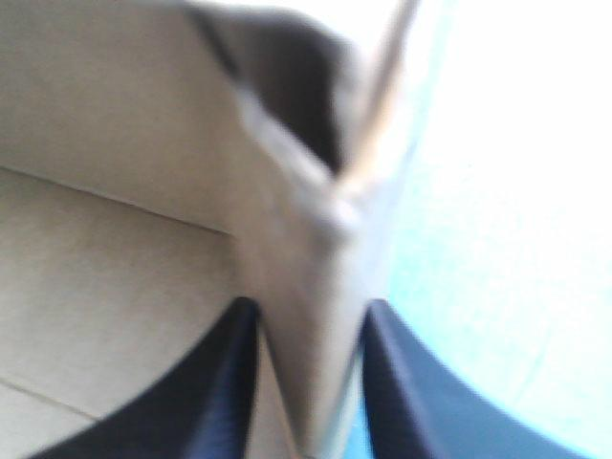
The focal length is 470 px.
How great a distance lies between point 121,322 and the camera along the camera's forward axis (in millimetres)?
222

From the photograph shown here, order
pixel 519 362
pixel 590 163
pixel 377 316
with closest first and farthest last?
pixel 377 316 → pixel 519 362 → pixel 590 163

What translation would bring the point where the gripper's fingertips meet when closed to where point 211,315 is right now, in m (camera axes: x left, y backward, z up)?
(0.045, -0.100, -0.018)

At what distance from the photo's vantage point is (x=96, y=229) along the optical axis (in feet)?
0.818

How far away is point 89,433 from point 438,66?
29.4 centimetres

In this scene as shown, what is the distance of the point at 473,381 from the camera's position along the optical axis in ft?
0.672

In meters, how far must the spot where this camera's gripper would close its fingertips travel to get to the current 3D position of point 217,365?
0.041

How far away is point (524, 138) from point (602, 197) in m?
0.051

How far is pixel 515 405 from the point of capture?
0.653 feet

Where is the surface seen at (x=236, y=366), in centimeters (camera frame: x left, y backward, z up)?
(1.3, -8.9, -3.0)

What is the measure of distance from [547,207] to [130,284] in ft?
0.707

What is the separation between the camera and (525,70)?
11.86 inches

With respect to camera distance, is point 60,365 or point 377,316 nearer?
point 377,316

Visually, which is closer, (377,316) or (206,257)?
(377,316)

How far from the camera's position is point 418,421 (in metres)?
0.069

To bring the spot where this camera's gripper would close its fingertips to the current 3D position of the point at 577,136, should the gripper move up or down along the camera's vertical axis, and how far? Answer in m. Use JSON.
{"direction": "up", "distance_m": 0.073}

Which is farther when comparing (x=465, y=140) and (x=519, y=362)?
(x=465, y=140)

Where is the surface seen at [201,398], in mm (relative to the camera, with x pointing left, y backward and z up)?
(16, -75, -30)

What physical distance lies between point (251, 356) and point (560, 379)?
164mm

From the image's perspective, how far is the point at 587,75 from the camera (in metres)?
0.297

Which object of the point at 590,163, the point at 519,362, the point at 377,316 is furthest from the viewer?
the point at 590,163

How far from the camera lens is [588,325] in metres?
0.216

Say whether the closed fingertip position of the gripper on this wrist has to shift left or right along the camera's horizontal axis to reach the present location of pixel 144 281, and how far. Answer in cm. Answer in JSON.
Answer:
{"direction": "left", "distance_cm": 7.9}

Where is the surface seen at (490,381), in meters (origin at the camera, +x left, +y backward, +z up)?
(-0.080, -0.205, -0.075)

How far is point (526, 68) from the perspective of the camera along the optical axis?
0.302m

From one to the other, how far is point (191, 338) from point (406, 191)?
13.3 cm

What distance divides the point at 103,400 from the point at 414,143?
0.666 feet
